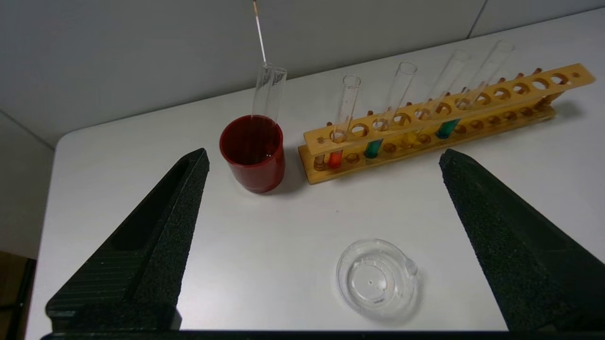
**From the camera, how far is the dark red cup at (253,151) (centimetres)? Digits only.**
43.1

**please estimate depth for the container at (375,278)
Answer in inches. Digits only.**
15.1

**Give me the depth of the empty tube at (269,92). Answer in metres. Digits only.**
0.370

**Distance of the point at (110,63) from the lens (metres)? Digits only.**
0.452

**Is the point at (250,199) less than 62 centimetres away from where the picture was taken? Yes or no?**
Yes.

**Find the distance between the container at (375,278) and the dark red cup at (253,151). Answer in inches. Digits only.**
9.2

